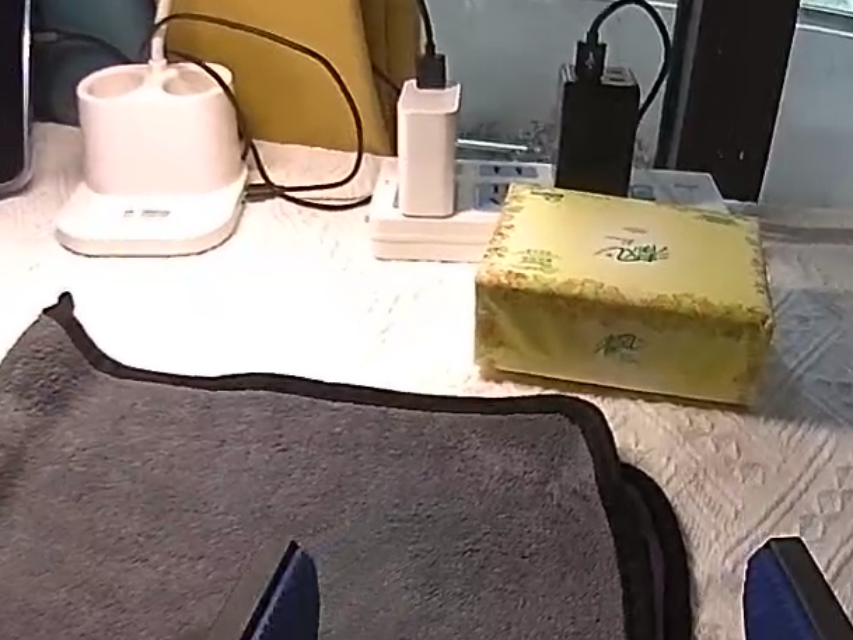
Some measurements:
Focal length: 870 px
After a horizontal flip of this frame, like a selfie preview, where would the yellow tissue box at (628,293) appear: left or right?

left

Does the yellow tissue box at (628,293) fall inside the right half of the frame?

yes

